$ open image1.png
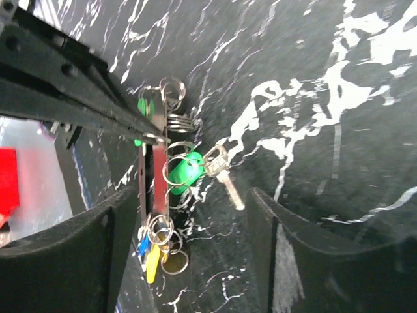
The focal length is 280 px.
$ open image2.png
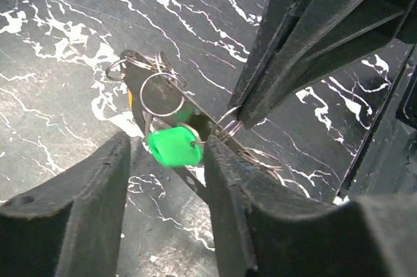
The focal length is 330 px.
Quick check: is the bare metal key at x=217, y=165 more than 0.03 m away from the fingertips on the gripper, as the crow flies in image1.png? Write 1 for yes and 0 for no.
1

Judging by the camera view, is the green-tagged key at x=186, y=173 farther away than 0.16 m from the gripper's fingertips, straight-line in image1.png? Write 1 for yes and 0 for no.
0

